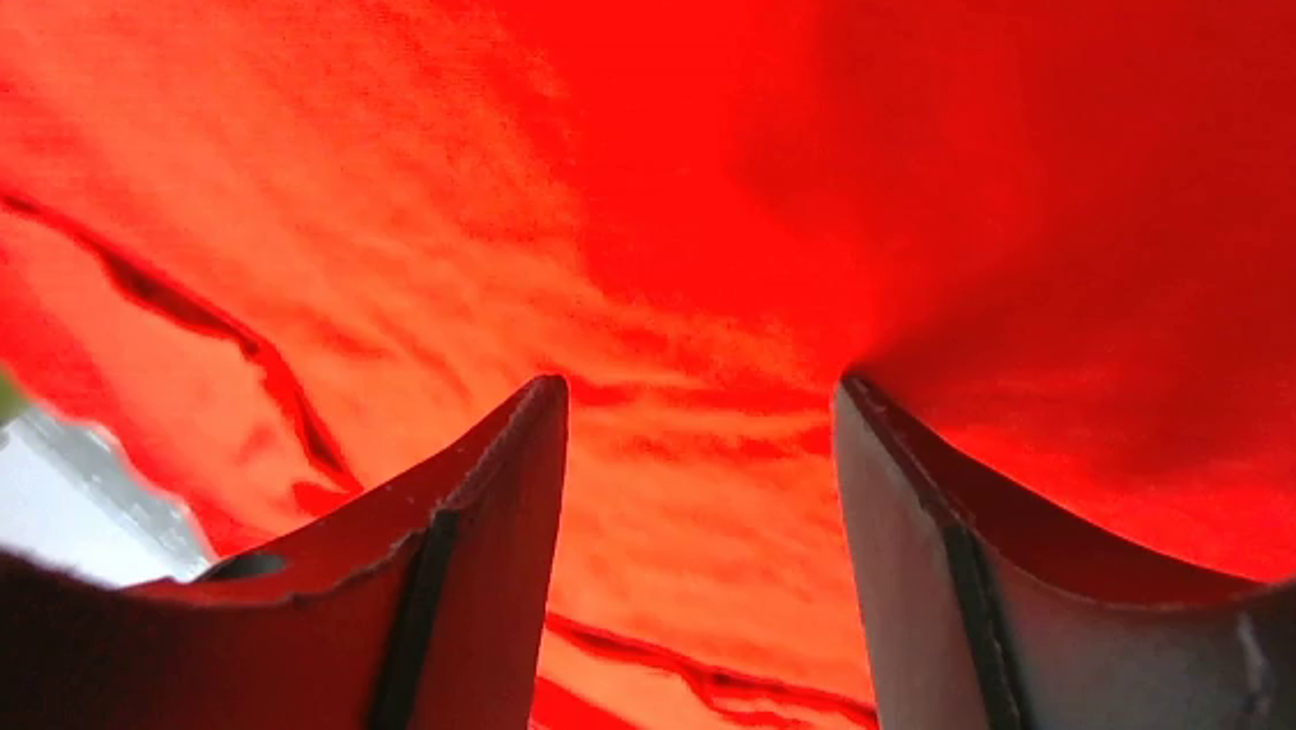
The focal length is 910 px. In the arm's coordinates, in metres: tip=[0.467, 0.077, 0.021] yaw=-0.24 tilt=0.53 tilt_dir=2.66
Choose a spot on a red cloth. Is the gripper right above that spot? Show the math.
Red cloth: at (696, 67)
Going straight down, the gripper lands at: (734, 347)
Gap right in the picture: about -0.005 m
Gap up in the picture: about 0.054 m
Picture right, in the arm's axes = (cos(yaw), sin(yaw)) = (cos(-0.24), sin(-0.24)) = (0.971, -0.238)
Picture up, in the arm's axes = (-sin(yaw), cos(yaw)) = (0.238, 0.971)
Move = gap right * picture right + gap up * picture up = -0.005 * (0.971, -0.238) + 0.054 * (0.238, 0.971) = (0.008, 0.054) m
New position = tip + move = (0.467, 0.077) + (0.008, 0.054) = (0.475, 0.131) m
Distance to move = sqrt(0.008^2 + 0.054^2) = 0.055 m
Lined up (within 0.02 m)? 0.055 >= 0.02, so no
